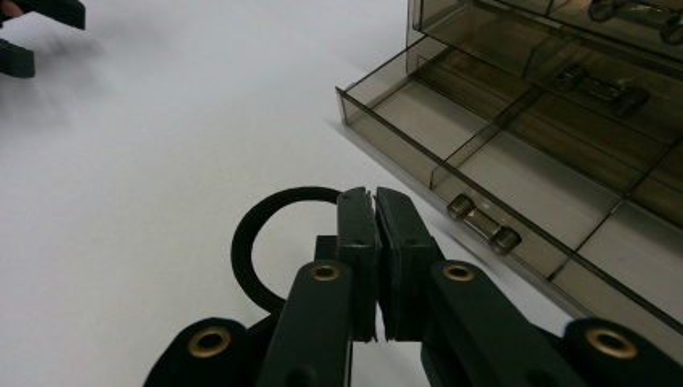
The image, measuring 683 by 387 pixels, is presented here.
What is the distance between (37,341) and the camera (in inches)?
6.81

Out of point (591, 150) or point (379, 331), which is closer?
point (379, 331)

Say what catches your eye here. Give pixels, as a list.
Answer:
- ring [252, 242]

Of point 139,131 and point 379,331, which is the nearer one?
point 379,331

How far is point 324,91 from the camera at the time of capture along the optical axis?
26.1 cm

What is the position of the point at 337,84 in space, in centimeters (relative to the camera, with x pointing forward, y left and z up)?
(26.3, 0.3, 8.1)

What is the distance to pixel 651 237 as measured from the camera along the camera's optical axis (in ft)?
0.545

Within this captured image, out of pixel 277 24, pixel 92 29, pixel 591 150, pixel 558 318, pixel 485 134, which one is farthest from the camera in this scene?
pixel 92 29

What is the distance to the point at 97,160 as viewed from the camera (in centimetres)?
24.7

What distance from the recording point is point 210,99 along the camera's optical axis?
272 mm

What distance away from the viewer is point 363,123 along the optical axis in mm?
212

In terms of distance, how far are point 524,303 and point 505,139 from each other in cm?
10.0

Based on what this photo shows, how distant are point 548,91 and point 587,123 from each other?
24mm

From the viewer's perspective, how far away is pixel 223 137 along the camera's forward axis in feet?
0.802

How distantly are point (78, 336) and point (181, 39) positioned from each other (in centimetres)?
27.2

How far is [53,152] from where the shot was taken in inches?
10.16

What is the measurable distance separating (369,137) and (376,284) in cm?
15.2

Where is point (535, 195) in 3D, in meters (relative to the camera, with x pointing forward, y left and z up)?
(0.187, -0.104, -0.002)
